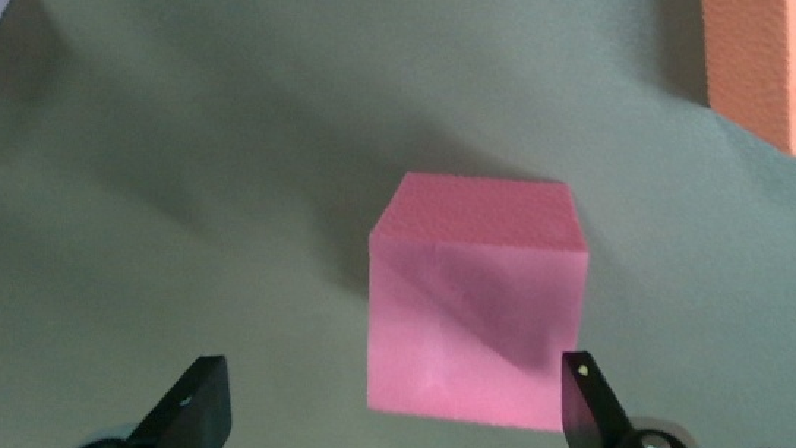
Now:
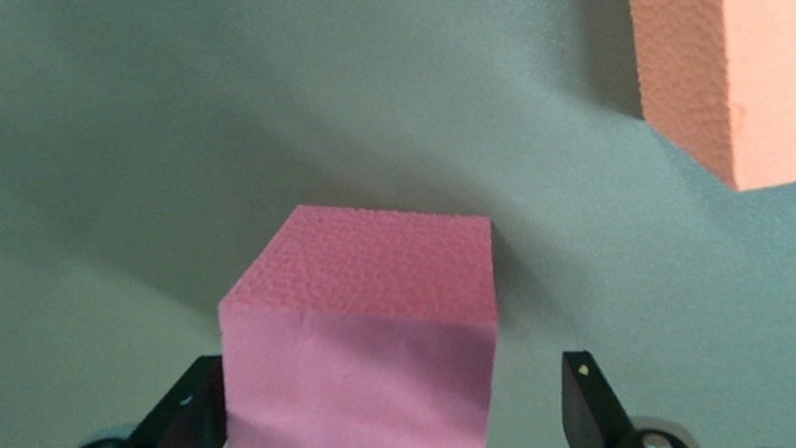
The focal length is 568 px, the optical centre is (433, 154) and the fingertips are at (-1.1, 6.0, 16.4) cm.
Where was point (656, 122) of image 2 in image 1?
[721, 108]
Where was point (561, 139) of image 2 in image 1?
[637, 123]
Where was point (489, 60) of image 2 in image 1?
[579, 54]
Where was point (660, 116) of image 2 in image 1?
[725, 103]
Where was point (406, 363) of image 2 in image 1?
[512, 286]
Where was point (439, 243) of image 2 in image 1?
[531, 200]
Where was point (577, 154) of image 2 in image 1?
[649, 135]
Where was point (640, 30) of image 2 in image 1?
[711, 31]
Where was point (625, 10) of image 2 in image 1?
[698, 15]
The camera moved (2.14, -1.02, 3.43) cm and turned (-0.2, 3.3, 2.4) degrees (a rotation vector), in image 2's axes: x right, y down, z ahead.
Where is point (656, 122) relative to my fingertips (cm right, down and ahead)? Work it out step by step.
Same point in image 1: (721, 108)
Lens distortion: small
With the camera's turn undone = (721, 108) rotated by (0.2, -3.3, -2.4) degrees = (679, 96)
Shift in y = 96 - 122 = -26 px
Pixels from centre = 96 - 154 = -58 px
Depth = (focal length × move down - pixels from centre × move ahead) / shift = (568 × (-1.02) - (-58) × 3.43) / (-26) = (-579.36 - (-198.94)) / (-26) = -380.42 / (-26) = 14.6 cm
Right of the camera = (x - centre x) × depth / focal length = (656 - 433) × 14.6 / 568 = 5.7 cm
Down from the camera = (y - centre y) × depth / focal length = (122 - 154) × 14.6 / 568 = -0.8 cm
From the fingertips = (right, down, depth) - fingertips = (5.7, -0.8, 14.6) - (-1.1, 6.0, 16.4) = (6.8, -6.8, -1.8) cm
Between the fingers? no
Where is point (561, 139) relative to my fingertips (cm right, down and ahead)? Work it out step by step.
Same point in image 1: (637, 123)
Lens distortion: small
With the camera's turn undone = (637, 123) rotated by (0.2, -3.3, -2.4) degrees = (599, 114)
Shift in x = 599 - 561 = 38 px
Pixels from centre = 599 - 433 = 166 px
Depth = (focal length × move right - pixels from centre × move ahead) / shift = (568 × 2.14 - 166 × 3.43) / 38 = (1215.52 - 569.38) / 38 = 646.14 / 38 = 17.0 cm
Right of the camera = (x - centre x) × depth / focal length = (561 - 433) × 17.0 / 568 = 3.8 cm
Down from the camera = (y - centre y) × depth / focal length = (139 - 154) × 17.0 / 568 = -0.4 cm
From the fingertips = (right, down, depth) - fingertips = (3.8, -0.4, 17.0) - (-1.1, 6.0, 16.4) = (4.9, -6.4, 0.6) cm
Between the fingers? no
